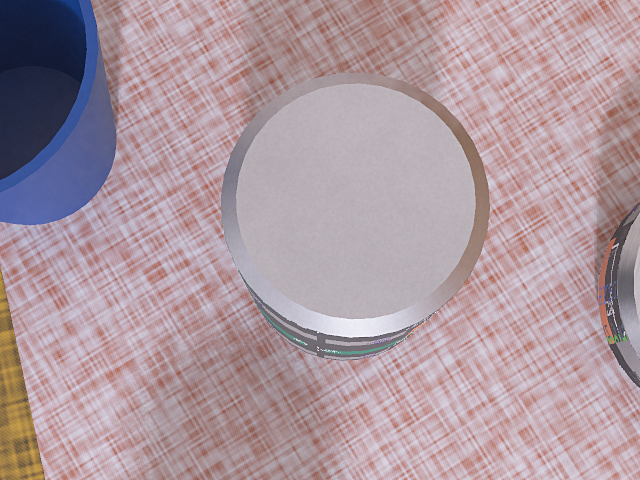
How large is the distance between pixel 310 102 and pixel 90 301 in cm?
14.8

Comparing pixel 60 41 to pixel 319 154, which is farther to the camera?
pixel 60 41

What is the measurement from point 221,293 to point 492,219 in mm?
97

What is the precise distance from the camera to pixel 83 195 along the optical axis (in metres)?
0.39

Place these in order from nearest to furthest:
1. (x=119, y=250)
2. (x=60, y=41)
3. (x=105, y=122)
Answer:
1. (x=105, y=122)
2. (x=60, y=41)
3. (x=119, y=250)

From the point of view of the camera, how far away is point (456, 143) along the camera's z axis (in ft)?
0.95

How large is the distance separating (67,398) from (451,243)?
17.2cm

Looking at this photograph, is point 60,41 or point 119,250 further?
point 119,250

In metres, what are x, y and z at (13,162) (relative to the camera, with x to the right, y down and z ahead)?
(-0.105, -0.027, 0.408)

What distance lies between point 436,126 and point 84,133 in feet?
0.33

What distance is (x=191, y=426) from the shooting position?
1.309ft

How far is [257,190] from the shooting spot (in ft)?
0.94

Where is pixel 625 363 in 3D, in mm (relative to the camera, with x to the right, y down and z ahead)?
(100, 41, 390)

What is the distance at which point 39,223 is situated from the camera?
15.90 inches

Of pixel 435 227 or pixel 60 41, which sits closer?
pixel 435 227

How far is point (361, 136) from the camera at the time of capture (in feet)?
0.95

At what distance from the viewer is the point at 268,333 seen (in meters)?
0.40

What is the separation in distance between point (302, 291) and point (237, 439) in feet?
0.42

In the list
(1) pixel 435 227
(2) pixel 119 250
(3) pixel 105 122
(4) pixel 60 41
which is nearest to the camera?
(1) pixel 435 227

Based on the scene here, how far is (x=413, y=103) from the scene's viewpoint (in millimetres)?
290

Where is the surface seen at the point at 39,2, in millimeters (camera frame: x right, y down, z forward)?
(-85, -72, 359)

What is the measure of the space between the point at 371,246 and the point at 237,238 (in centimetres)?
3.2

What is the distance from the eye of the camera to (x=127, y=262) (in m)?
0.41
